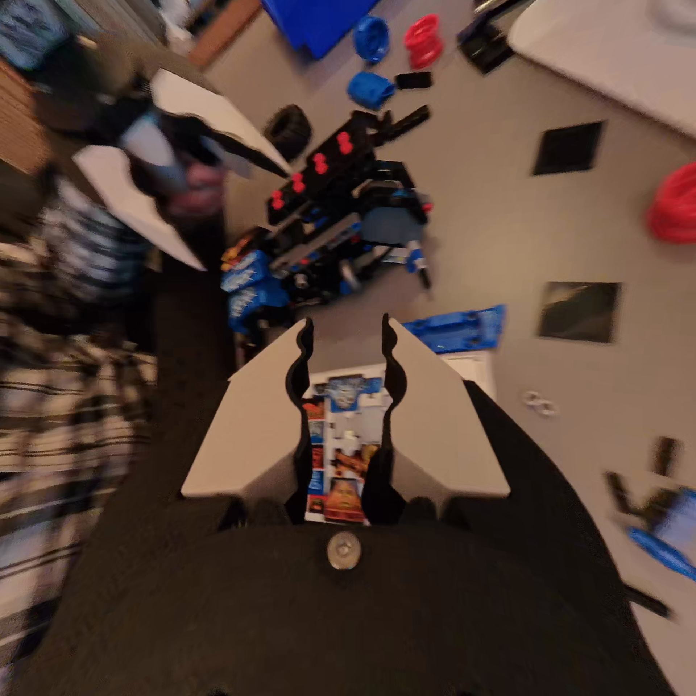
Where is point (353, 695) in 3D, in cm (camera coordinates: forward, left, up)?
(3.6, -0.1, -4.3)

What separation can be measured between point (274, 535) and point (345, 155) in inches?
6.50

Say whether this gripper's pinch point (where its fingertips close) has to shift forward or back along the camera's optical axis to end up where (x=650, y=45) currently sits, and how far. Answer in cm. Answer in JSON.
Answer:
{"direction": "forward", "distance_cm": 2.2}

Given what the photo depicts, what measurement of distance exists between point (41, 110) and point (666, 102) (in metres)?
0.369

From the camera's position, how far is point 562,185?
179 mm

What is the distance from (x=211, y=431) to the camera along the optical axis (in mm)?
75

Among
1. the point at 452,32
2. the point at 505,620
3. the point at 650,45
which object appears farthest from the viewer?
the point at 452,32

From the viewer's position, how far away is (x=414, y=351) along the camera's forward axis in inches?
4.18

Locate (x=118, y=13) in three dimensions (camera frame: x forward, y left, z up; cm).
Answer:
(334.1, 262.7, 383.0)

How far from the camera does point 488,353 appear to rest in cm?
17.2

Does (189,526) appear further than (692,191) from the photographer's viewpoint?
No

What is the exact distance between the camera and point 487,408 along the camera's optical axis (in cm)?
8.3

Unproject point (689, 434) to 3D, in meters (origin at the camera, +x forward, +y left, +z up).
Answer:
(0.124, -0.146, -0.037)

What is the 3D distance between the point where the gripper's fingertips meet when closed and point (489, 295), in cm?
9.4

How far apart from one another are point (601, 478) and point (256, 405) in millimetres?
157

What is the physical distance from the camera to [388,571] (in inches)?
1.85

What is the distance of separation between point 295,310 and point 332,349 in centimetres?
5.3

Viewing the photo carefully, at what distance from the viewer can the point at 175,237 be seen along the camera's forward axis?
0.178 meters

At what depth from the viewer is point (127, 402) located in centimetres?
27.9

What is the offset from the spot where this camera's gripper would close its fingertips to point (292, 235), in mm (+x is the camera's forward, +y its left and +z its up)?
(36, 36, 58)

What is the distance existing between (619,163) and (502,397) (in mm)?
151

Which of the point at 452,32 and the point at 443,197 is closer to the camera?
the point at 443,197

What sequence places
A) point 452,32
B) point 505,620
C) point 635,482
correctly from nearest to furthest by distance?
point 505,620
point 635,482
point 452,32

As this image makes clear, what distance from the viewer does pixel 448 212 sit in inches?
8.39

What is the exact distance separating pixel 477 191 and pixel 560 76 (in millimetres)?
94

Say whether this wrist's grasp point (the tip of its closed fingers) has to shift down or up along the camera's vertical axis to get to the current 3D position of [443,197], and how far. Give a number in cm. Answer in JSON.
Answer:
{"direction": "up", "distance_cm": 9.8}
